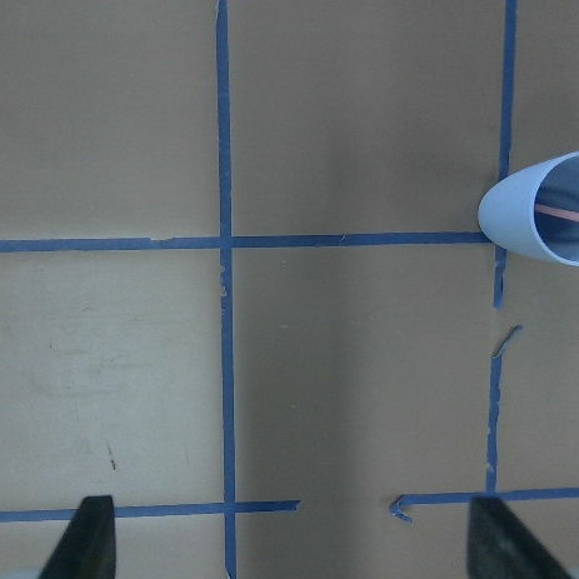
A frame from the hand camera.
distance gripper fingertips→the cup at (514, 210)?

The gap is 35.0 cm.

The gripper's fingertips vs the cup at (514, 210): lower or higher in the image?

The gripper's fingertips are lower in the image.

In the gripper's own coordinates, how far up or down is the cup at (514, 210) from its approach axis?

It's 9.4 cm up in the gripper's frame.

